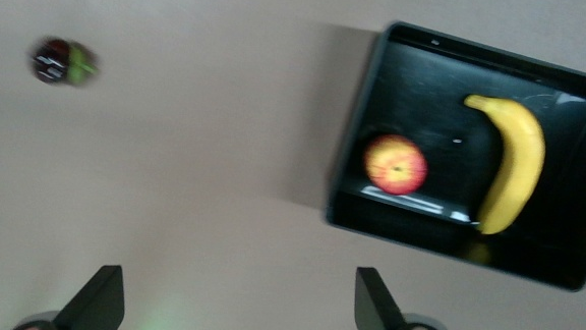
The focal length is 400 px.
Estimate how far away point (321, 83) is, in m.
0.526
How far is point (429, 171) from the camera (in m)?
0.545
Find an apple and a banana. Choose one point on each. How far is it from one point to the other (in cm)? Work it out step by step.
Apple: pixel (395, 162), depth ~ 47.4 cm
Banana: pixel (523, 144), depth ~ 48.8 cm
Difference in the image plane ~ 16.8 cm
Depth difference = 48.8 - 47.4 = 1.4 cm
Total distance = sqrt(difference in the image plane**2 + depth difference**2) = sqrt(16.8**2 + 1.4**2) = 16.9 cm
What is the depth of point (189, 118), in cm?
55.2
